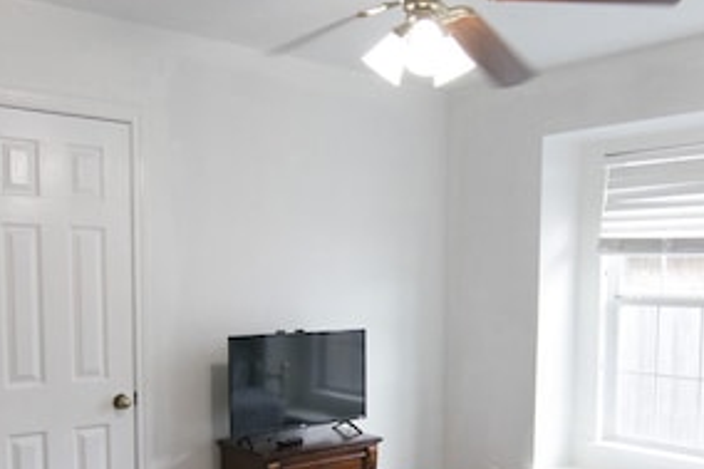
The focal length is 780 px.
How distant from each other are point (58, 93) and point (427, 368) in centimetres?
237

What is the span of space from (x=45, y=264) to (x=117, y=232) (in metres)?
0.32

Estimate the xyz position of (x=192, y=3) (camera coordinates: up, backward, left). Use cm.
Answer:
(86, -317, 60)

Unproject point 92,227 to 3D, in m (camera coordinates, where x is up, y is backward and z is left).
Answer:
(0.02, -3.27, 1.05)

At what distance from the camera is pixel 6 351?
9.95 feet

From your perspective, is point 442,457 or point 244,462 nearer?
point 244,462

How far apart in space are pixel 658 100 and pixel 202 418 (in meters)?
2.52

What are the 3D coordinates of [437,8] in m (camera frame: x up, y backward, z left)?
(0.57, -2.10, -0.22)

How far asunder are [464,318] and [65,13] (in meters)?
2.48

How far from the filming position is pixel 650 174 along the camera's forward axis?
390cm

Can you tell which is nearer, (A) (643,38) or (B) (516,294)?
(A) (643,38)

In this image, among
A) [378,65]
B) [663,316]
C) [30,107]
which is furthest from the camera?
[663,316]

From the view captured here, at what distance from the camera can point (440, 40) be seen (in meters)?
2.15

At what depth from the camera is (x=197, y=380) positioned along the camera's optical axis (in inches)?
139

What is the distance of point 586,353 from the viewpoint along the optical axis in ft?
13.5

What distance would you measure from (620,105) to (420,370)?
1.75 meters

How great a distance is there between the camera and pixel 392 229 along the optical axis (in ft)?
14.1

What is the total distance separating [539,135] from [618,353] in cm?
121

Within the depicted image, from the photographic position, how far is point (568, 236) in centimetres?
418

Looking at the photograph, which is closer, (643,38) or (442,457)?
(643,38)

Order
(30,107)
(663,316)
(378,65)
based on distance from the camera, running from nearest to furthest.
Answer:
(378,65) < (30,107) < (663,316)

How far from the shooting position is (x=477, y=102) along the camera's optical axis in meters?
4.41

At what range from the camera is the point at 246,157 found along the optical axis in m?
3.76
